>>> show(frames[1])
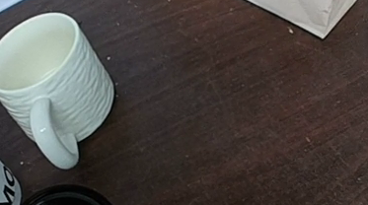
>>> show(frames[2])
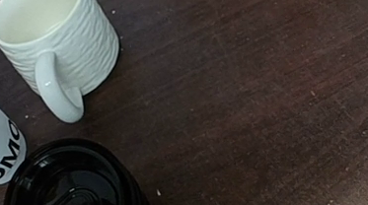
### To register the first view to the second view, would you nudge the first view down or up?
up

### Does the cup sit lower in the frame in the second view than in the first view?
no

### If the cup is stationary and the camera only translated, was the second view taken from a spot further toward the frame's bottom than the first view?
yes

